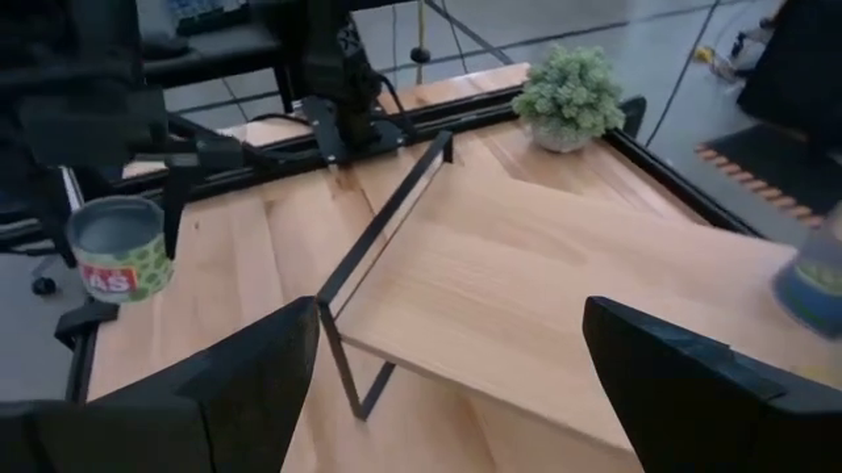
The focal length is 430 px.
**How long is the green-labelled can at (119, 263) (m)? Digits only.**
0.083

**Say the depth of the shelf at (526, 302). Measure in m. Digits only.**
0.292

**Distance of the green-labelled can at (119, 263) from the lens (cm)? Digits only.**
31.2

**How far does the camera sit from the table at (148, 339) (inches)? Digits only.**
17.8

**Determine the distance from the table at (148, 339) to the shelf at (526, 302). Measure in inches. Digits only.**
15.9

